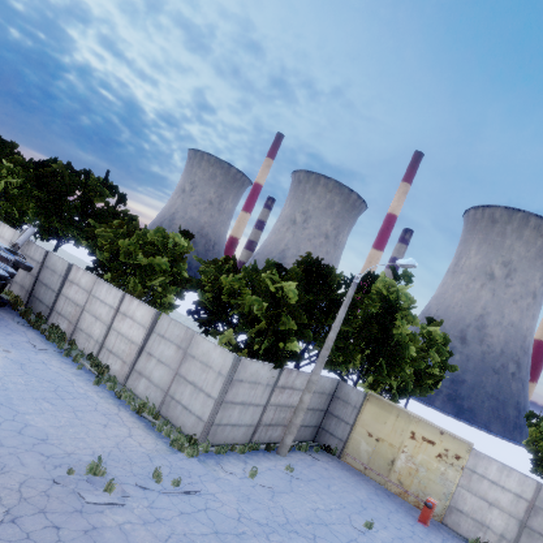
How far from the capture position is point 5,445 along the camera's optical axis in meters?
11.4

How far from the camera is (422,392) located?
1378 inches

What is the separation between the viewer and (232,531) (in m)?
10.9

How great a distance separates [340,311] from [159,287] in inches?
432

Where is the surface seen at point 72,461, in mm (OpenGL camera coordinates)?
(-5384, -5310, -11737)

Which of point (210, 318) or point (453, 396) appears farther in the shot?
point (453, 396)

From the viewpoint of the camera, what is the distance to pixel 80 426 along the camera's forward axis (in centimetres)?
1401

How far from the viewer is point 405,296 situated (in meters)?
26.6

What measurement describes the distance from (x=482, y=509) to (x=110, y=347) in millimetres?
18772

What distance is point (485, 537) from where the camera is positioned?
15.9 meters

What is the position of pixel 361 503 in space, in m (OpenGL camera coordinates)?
(3.76, -9.72, -16.12)

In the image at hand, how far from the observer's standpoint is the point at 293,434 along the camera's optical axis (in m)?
18.2

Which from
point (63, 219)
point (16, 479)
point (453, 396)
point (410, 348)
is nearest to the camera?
point (16, 479)

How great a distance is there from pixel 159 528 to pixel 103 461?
3.16 m

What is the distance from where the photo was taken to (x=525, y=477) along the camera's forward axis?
15.8 m

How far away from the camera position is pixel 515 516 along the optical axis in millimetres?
15537

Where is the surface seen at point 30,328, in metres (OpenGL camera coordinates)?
(-12.21, -3.18, -23.03)

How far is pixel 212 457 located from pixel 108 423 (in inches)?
151

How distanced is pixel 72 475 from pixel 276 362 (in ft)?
29.2

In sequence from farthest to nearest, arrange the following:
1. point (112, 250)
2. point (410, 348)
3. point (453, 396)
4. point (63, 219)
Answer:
1. point (453, 396)
2. point (63, 219)
3. point (112, 250)
4. point (410, 348)

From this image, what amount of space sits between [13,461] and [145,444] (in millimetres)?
4303

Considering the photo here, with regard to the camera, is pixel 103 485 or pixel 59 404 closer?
pixel 103 485
